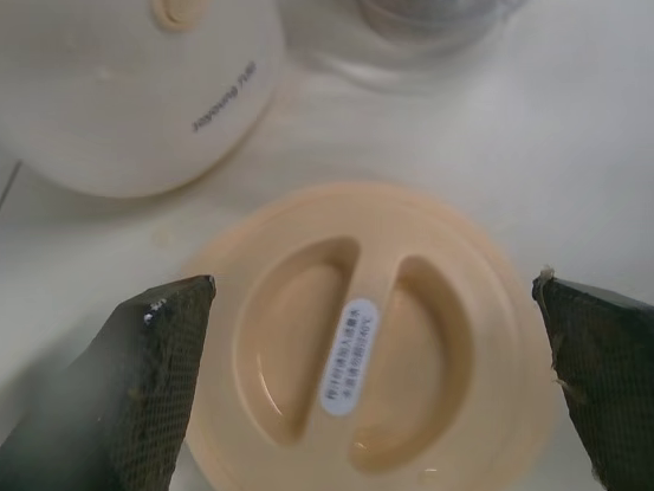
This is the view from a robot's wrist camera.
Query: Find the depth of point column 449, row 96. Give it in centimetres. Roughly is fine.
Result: 21 centimeters
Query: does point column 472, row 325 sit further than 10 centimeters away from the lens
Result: yes
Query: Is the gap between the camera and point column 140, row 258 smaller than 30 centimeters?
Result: yes
